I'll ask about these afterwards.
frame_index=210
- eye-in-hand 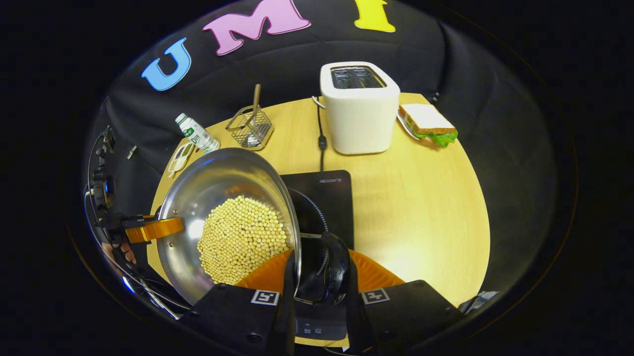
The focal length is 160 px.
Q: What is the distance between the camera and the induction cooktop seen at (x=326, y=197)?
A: 9.4 in
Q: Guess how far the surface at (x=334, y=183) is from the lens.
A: 9.8 in
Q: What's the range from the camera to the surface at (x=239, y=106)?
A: 24.3 in
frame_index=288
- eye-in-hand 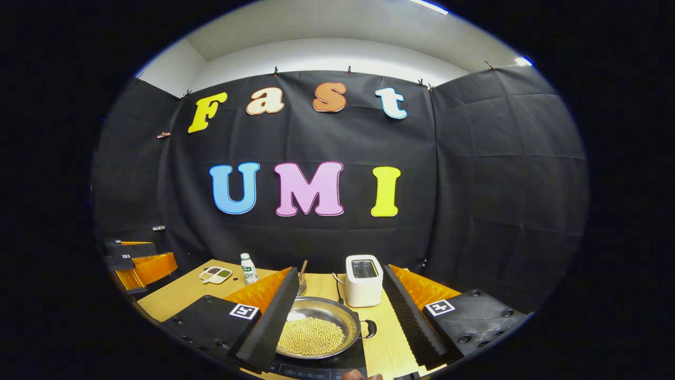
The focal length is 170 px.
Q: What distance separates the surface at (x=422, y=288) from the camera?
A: 3.4 in
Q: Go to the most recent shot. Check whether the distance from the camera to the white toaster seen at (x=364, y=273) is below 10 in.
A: nope
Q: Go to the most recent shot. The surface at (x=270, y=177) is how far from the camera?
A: 36.3 in
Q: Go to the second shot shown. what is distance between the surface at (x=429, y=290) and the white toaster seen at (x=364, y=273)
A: 19.9 in
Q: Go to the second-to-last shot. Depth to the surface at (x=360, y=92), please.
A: 7.1 in
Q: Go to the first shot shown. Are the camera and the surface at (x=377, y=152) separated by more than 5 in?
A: yep
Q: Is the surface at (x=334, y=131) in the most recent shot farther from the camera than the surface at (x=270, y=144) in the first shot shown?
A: yep
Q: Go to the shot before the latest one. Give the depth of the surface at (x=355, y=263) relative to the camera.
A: 4.1 in
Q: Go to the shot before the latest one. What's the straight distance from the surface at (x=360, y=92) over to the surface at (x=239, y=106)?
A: 26.5 in
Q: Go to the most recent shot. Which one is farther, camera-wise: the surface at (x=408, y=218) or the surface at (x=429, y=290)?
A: the surface at (x=408, y=218)
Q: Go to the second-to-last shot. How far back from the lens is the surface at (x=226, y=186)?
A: 8.7 in
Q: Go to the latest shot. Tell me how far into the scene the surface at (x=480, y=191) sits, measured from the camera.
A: 28.0 in
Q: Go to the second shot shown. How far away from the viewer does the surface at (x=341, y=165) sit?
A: 37.1 in
